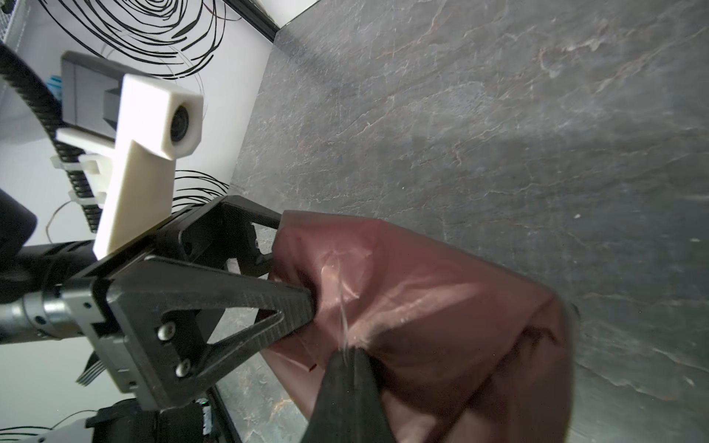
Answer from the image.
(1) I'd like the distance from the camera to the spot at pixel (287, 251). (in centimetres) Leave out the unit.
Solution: 13.9
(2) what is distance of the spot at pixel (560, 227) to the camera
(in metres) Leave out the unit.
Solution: 0.167
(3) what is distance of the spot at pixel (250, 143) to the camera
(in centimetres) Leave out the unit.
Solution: 57.6
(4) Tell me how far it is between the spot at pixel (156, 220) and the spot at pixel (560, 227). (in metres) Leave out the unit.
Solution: 0.258
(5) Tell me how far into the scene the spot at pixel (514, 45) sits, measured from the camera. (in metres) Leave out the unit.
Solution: 0.216
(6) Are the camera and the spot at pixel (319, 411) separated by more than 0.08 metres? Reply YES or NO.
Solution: NO
